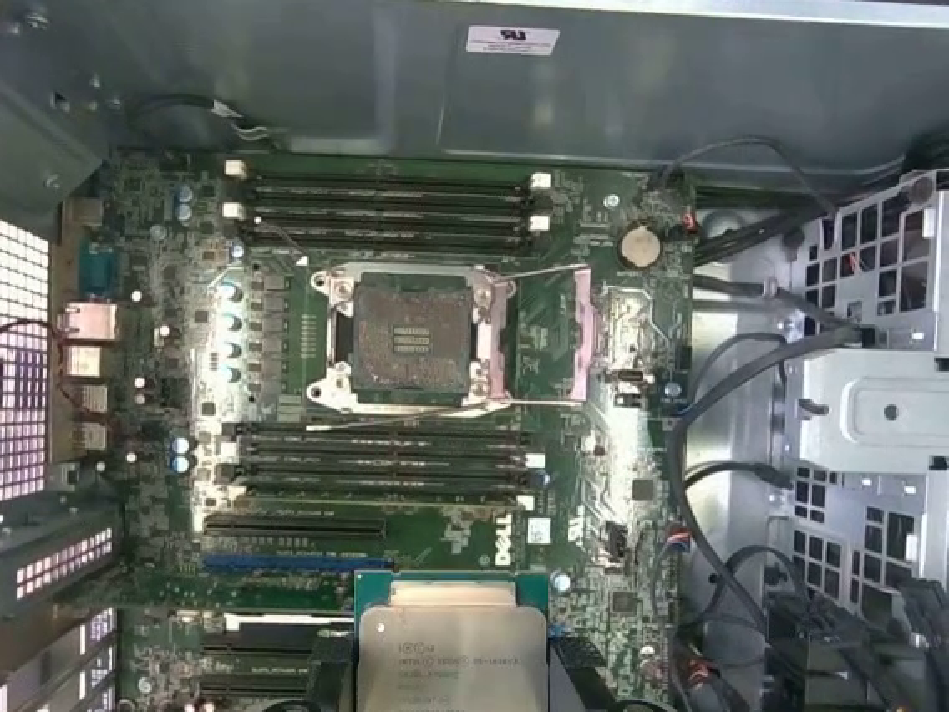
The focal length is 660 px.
Tell me how far it is between the motherboard located at column 401, row 366 and the cpu socket located at column 411, row 333.
=> Around 0.018 meters, point to point.
Tell me how wide the cpu socket located at column 411, row 333 is.
=> 0.087 meters or so.
